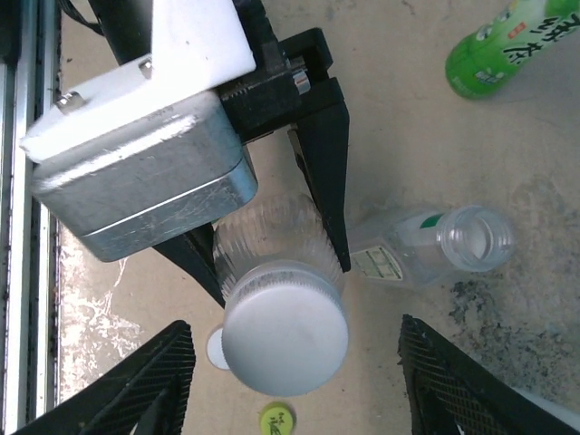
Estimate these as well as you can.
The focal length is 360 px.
the white cap near x=285, y=339 in-plane fingertip correction (millimeters)	3 to the left, 11 down
required lateral move for the green bottle near x=482, y=62	right
the green bottle near x=482, y=62 forward offset from the jaw tips along the gripper's axis (millimeters)	327
remaining fingertip advance to the white cap near x=285, y=339 (millimeters)	9
